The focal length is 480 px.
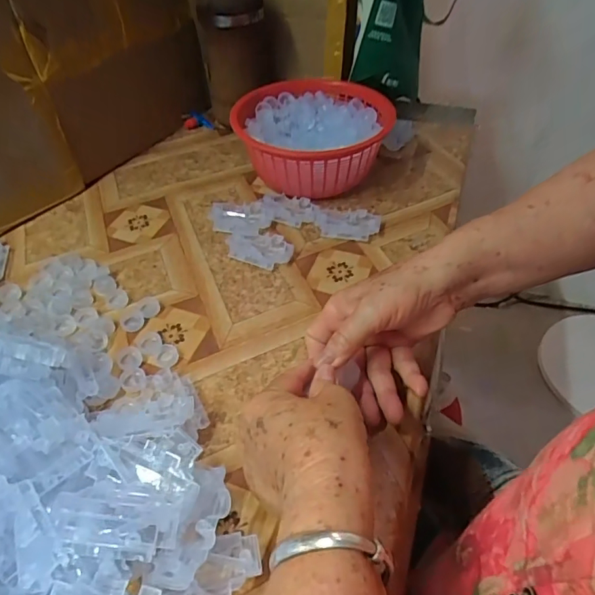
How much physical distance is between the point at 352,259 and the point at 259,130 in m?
0.21

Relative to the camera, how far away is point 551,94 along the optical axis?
44.44 inches

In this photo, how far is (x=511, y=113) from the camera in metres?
1.11

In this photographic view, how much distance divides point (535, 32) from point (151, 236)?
0.95 meters

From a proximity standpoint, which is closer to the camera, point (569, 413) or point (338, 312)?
point (338, 312)

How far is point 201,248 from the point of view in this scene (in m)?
0.53

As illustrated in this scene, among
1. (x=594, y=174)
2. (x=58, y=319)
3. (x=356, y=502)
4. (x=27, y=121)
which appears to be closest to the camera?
(x=356, y=502)

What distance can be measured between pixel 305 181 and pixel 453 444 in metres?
0.32

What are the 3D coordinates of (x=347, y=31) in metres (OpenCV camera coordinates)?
(0.064, -0.337, 0.612)

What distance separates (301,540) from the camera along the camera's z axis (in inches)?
8.34

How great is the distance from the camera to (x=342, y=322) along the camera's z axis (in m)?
0.38

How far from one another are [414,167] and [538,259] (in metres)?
0.31

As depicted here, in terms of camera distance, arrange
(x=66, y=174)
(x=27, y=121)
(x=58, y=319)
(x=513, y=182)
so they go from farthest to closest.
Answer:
(x=513, y=182) > (x=66, y=174) > (x=27, y=121) > (x=58, y=319)

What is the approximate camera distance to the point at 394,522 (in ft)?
1.03

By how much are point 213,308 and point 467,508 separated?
29.4cm

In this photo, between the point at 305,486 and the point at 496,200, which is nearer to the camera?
the point at 305,486

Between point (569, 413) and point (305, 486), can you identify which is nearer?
point (305, 486)

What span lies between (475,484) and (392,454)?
0.490 ft

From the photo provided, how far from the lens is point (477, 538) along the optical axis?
12.82 inches

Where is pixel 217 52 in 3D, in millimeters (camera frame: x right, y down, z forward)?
(-127, -387, 762)

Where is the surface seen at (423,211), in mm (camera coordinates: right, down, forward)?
(144, -99, 552)

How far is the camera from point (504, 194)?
4.087ft

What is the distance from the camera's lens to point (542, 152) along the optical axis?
1224 millimetres
